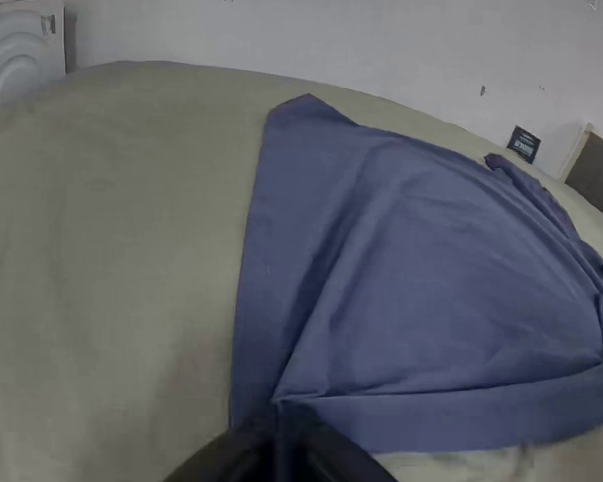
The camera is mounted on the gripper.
Input: Depth reading at point [120, 174]? Round it. Reply in plain English.
Output: From the lens, point [120, 174] is about 24 cm away.
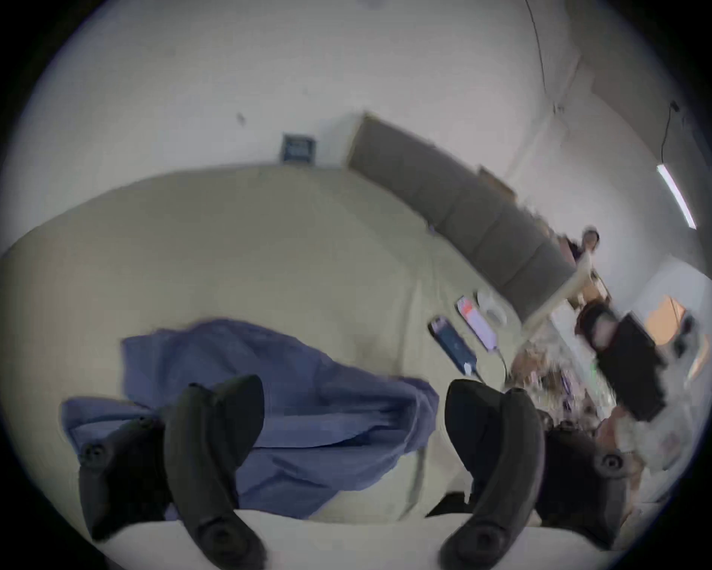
Input: Depth reading at point [316, 332]? Round it. Reply in plain English.
Output: From the lens, point [316, 332] is about 35 cm away.
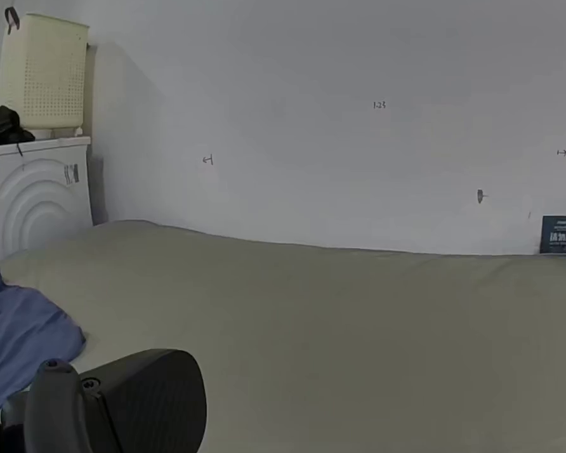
Input: Depth reading at point [411, 48]? Round it. Reply in plain English.
Output: From the lens, point [411, 48] is about 98 cm away.
